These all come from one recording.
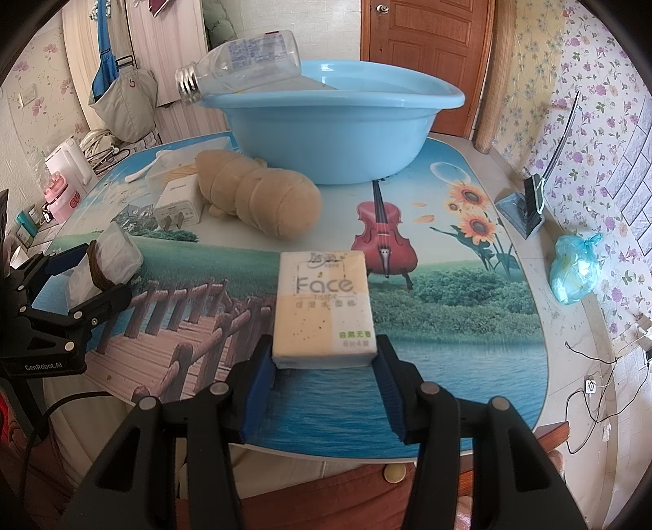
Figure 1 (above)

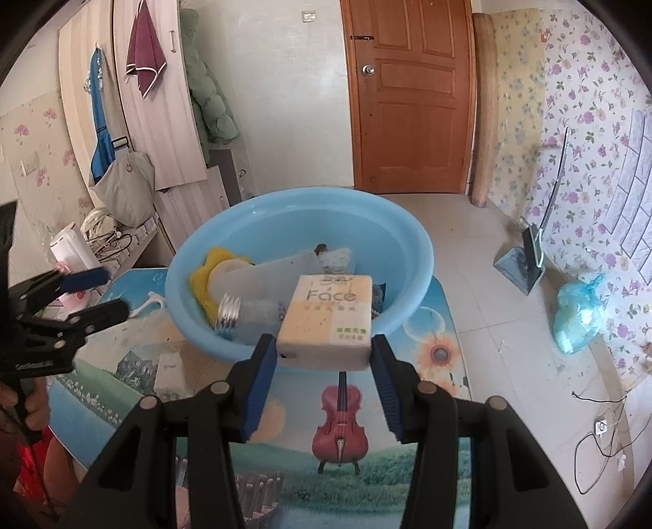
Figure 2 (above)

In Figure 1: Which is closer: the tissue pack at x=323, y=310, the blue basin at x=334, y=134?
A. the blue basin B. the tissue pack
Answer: B
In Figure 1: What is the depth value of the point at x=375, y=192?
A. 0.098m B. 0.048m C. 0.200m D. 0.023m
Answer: C
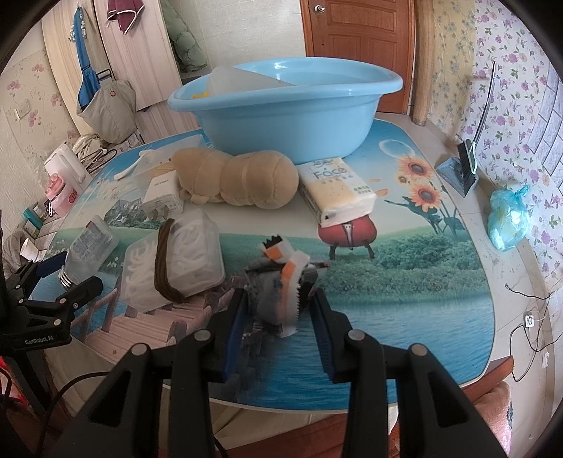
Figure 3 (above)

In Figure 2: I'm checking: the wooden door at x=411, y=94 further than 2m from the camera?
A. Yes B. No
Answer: B
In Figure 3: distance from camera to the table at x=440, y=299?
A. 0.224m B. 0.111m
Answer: B
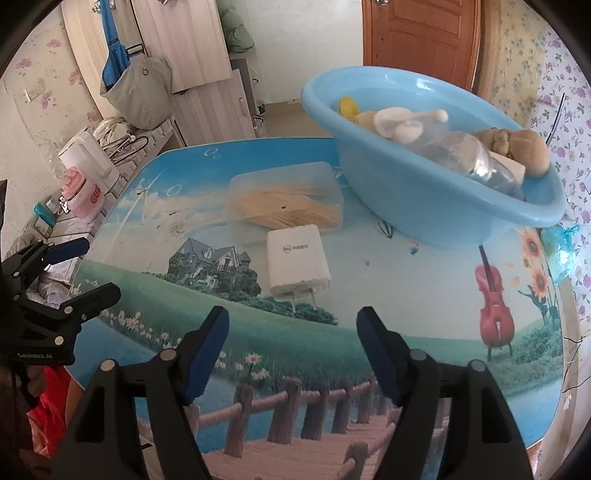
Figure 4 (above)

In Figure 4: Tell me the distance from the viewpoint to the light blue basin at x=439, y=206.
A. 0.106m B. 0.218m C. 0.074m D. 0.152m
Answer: A
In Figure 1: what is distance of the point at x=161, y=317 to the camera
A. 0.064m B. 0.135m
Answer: B
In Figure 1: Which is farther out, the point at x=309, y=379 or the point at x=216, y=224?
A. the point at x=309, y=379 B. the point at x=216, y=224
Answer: B
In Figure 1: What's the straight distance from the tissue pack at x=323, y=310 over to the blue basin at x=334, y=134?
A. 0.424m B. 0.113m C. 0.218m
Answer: B
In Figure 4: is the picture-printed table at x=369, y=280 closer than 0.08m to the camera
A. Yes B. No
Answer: B
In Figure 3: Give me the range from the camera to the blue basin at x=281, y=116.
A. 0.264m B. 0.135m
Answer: B
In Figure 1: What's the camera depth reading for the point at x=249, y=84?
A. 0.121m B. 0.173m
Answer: A
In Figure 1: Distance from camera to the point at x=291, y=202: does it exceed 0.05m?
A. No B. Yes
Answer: B
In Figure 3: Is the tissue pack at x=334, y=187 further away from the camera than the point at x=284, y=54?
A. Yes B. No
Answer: B
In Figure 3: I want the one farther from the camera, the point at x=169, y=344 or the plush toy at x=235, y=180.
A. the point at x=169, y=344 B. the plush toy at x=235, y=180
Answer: B
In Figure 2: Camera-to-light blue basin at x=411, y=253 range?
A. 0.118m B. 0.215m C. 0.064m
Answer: B
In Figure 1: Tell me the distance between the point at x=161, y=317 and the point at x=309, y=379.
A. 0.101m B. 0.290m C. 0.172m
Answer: A
